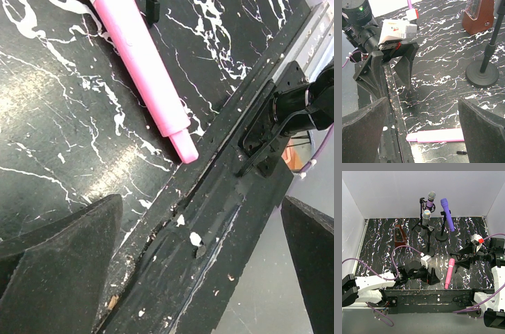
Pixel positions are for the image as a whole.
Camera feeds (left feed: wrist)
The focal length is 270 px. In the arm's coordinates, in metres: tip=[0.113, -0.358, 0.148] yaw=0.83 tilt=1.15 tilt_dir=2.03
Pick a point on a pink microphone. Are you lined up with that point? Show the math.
Pink microphone: at (147, 76)
Going straight down, the gripper lands at: (113, 205)
Error right in the image ≈ 0.012 m
Error up in the image ≈ 0.116 m
Image right, in the arm's axes = (cos(yaw), sin(yaw)) = (cos(0.83), sin(0.83)) = (0.675, 0.738)
Image up, in the arm's axes = (-sin(yaw), cos(yaw)) = (-0.738, 0.675)
Move = error right × image right + error up × image up = 0.012 × (0.675, 0.738) + 0.116 × (-0.738, 0.675) = (-0.078, 0.087) m
New position = tip + move = (0.113, -0.358) + (-0.078, 0.087) = (0.035, -0.271) m
Length of the move = √((-0.078)² + 0.087²) = 0.117 m
Lined up (within 0.02 m)? 0.117 ≥ 0.02, so no
